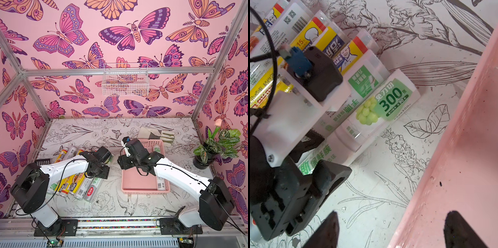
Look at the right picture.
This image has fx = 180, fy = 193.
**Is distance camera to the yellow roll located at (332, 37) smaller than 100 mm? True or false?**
False

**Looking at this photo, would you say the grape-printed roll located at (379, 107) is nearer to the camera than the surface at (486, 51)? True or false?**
False

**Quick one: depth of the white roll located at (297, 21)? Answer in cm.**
33.9 cm

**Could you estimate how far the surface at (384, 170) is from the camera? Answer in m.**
0.261 m

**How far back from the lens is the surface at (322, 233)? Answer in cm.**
8.1 cm

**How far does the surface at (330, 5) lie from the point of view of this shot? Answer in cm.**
37.3 cm

